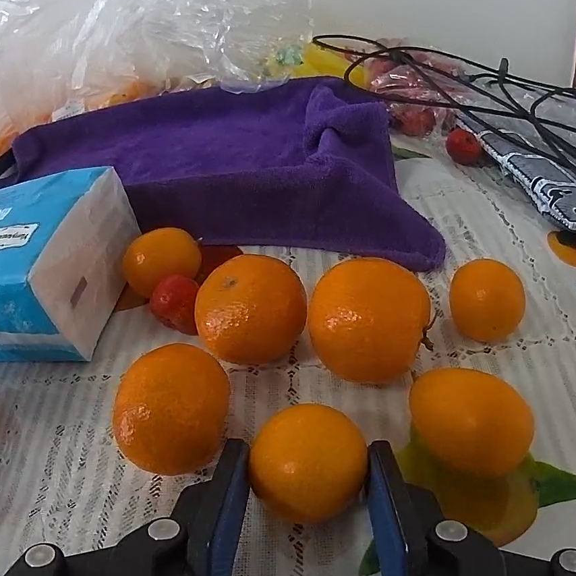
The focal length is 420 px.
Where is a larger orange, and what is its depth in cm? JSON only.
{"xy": [172, 407], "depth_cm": 11.2}
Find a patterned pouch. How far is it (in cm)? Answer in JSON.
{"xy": [556, 190], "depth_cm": 20.3}
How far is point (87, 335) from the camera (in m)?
0.163
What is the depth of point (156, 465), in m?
0.114
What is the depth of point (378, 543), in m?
0.088
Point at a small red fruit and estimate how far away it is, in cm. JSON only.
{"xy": [175, 303], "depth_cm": 16.2}
